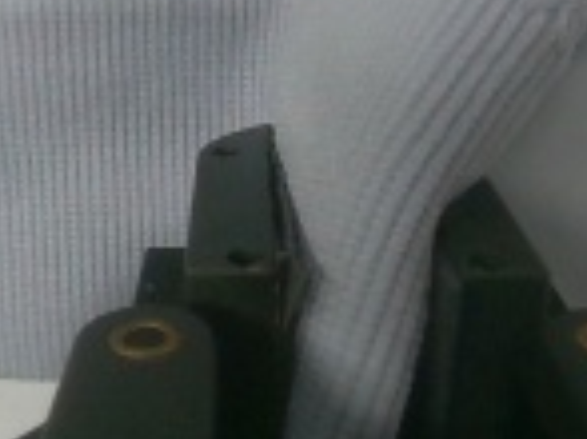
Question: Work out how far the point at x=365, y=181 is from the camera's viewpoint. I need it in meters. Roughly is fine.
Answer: 0.09 meters, roughly.

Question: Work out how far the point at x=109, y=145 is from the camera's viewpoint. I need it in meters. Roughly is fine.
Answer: 0.12 meters, roughly.

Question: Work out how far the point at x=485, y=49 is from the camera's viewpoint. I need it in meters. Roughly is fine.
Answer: 0.09 meters, roughly.

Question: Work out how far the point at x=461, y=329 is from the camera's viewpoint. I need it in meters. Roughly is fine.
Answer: 0.08 meters, roughly.

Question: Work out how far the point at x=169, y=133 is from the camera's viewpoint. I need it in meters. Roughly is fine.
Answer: 0.12 meters, roughly.

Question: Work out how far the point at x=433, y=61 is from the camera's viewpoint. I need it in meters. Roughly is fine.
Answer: 0.09 meters, roughly.

